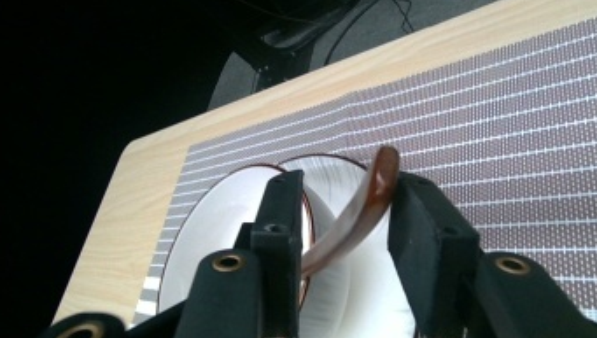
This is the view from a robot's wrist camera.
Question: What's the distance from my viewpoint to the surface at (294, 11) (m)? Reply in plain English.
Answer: 1.529 metres or so.

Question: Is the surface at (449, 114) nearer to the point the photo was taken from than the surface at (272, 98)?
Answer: Yes

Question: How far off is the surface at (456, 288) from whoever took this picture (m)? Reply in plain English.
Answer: I'd estimate 0.073 metres.

